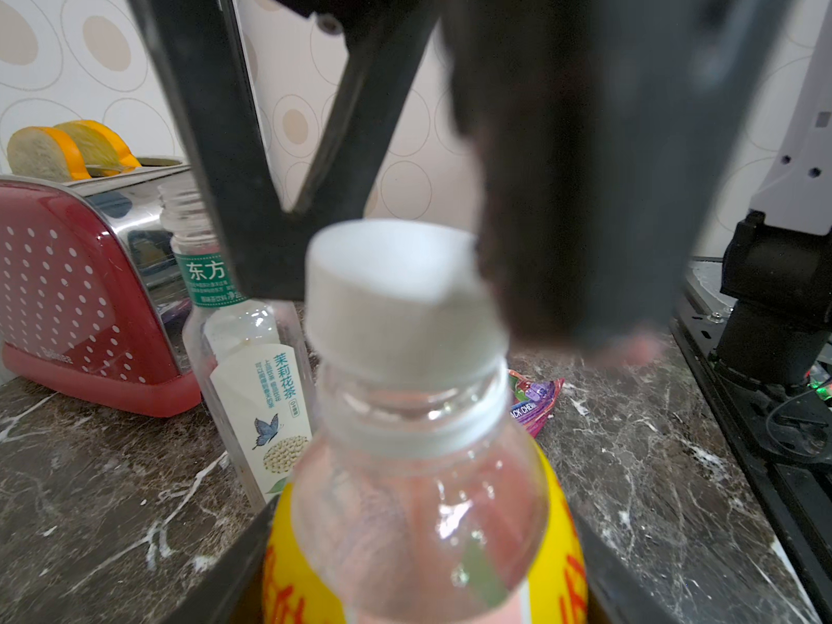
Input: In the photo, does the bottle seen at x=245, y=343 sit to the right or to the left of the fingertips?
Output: left
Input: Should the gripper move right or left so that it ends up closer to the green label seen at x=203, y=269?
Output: left
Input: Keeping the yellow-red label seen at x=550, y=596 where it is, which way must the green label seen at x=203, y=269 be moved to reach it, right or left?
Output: right
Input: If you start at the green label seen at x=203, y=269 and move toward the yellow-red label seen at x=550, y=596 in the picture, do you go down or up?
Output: down
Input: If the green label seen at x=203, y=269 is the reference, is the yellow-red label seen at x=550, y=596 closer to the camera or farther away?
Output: closer
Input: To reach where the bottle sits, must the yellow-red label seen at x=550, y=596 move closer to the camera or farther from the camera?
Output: farther
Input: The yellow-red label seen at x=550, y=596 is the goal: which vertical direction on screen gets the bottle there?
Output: down
